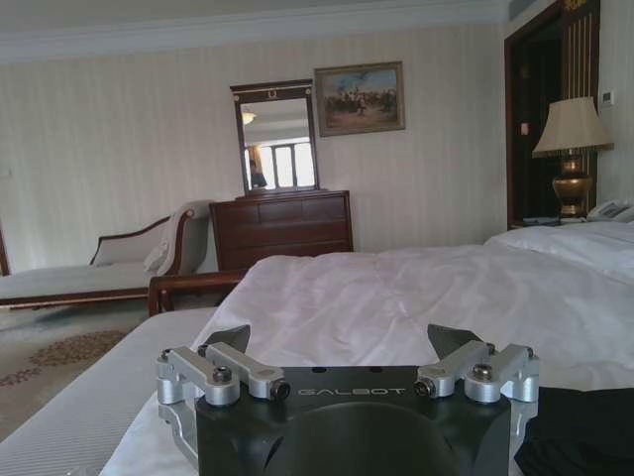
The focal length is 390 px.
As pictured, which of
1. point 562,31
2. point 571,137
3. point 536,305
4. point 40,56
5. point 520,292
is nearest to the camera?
point 536,305

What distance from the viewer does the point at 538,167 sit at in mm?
3551

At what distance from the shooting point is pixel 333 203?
3266 mm

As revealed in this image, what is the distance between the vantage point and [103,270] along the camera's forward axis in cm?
334.9

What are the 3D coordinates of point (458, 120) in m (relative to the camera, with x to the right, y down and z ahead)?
(1.307, -1.157, 3.656)

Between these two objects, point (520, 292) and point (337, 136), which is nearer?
point (520, 292)

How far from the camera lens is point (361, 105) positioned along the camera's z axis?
360.3cm

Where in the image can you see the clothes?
[580, 431]

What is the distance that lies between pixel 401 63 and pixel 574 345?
11.168 ft

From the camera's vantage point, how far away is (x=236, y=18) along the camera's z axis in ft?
11.33

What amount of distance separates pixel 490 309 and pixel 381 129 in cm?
300.6

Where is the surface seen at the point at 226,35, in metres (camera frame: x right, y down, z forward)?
(-0.833, -1.871, 3.481)

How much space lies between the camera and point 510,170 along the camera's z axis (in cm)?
362.4

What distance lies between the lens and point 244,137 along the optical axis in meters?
3.58

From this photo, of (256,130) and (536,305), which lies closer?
(536,305)

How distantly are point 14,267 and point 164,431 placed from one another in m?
4.23

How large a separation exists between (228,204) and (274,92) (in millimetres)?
1128

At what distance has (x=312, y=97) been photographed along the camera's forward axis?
3580 mm
